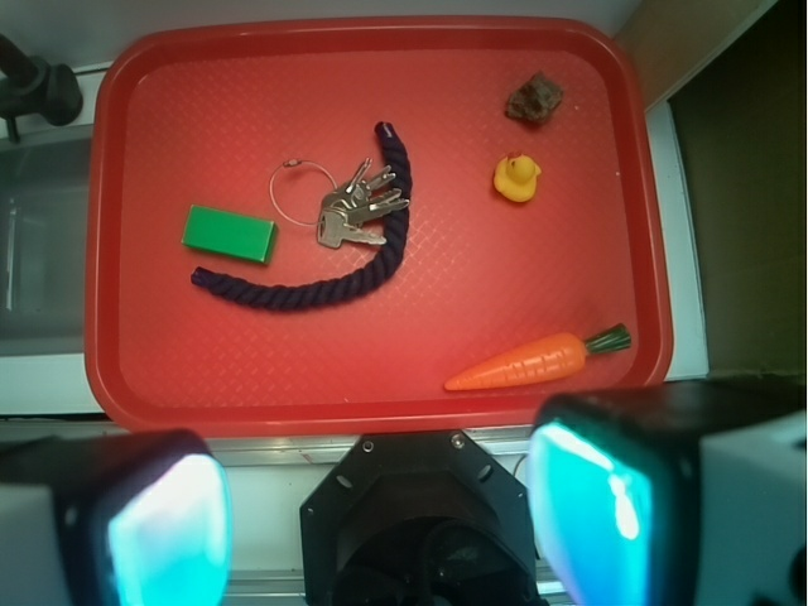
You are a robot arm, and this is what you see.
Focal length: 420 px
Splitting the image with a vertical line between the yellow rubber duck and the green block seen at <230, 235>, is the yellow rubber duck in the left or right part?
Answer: right
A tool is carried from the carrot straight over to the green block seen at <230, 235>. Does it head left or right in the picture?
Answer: left
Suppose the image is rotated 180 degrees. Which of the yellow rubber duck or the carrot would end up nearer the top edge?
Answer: the carrot
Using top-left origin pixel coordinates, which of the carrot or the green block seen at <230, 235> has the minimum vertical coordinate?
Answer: the green block
